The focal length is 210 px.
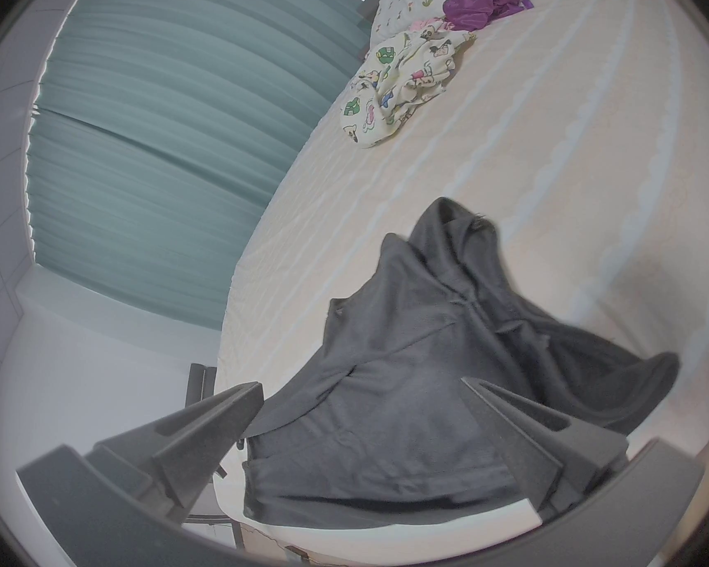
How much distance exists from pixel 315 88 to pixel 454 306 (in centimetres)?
163.0

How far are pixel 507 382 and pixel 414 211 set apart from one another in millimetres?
186

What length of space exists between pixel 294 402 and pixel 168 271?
2.055 meters

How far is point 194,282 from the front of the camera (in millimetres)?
1742

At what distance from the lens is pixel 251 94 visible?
98.5cm

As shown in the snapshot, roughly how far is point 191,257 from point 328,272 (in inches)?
73.38

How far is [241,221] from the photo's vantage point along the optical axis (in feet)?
5.052

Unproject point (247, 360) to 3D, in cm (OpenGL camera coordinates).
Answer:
(-29.2, -21.3, -53.3)

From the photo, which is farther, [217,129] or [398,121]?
[217,129]

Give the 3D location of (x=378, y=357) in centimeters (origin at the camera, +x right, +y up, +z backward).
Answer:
(2.3, -7.0, -19.7)

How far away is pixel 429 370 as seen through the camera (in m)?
0.152

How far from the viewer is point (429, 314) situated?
17.0 centimetres

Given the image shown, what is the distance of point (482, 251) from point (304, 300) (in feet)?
0.961

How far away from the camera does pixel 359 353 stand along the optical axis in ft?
0.678

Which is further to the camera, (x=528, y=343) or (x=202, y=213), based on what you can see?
(x=202, y=213)

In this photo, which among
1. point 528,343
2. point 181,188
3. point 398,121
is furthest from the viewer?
point 181,188

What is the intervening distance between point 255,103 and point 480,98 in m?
1.487

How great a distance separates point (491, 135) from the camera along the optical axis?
16.8 cm

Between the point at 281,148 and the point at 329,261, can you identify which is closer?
the point at 329,261

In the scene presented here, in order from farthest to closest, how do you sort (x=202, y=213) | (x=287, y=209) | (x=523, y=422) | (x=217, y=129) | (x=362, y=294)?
(x=202, y=213), (x=217, y=129), (x=287, y=209), (x=362, y=294), (x=523, y=422)

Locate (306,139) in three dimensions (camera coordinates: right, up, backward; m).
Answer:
(-0.339, 1.002, -1.293)

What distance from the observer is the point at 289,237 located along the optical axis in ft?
1.863

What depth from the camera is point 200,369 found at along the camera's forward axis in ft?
6.153
